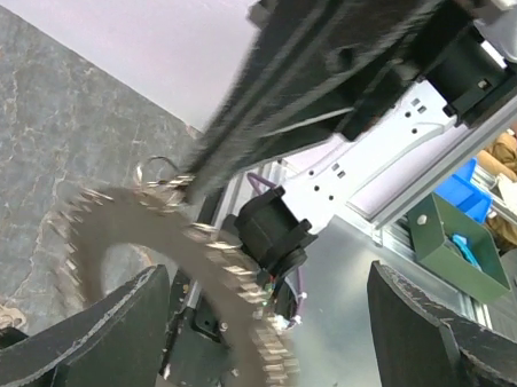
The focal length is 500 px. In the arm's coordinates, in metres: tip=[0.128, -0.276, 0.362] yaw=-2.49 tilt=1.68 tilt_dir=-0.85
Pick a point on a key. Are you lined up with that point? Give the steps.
Key: at (10, 318)
Where the gripper would land if lowered straight down: below the picture
Error right in the picture ≈ -0.062 m
Error up in the picture ≈ 0.166 m
Picture right, in the arm's axes = (cos(yaw), sin(yaw)) = (cos(-2.49), sin(-2.49)) = (-0.795, -0.606)
Picture up, in the arm's axes = (-sin(yaw), cos(yaw)) = (0.606, -0.795)
Move = error right × picture right + error up × picture up = -0.062 × (-0.795, -0.606) + 0.166 × (0.606, -0.795) = (0.150, -0.094) m
Target = tip + move = (0.128, -0.276) + (0.150, -0.094) = (0.278, -0.370) m
Length of the move = √(0.150² + (-0.094)²) = 0.177 m
Lined up (within 0.02 m)? 0.177 ≥ 0.02, so no
